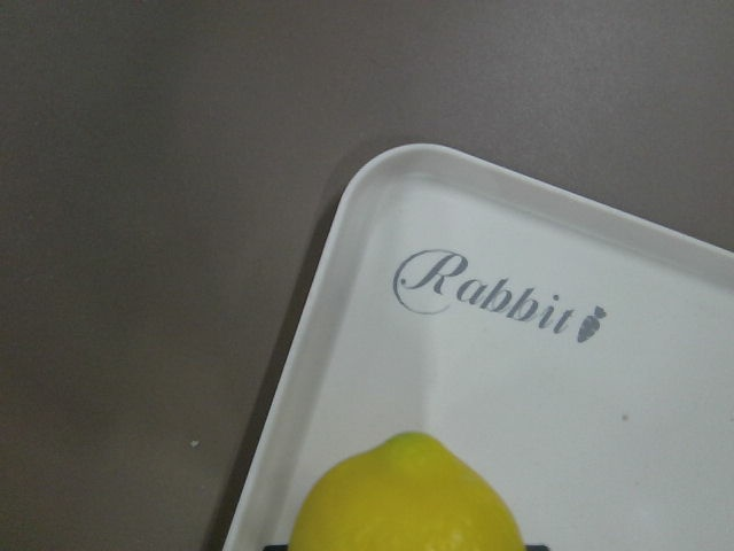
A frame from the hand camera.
Report the depth value at pixel (598,242). Answer in mm. 220mm
Judging from the image, how far is pixel (343,167) from pixel (651,361) (mm)? 148mm
So is pixel (490,196) further from the camera than 520mm, would you say? no
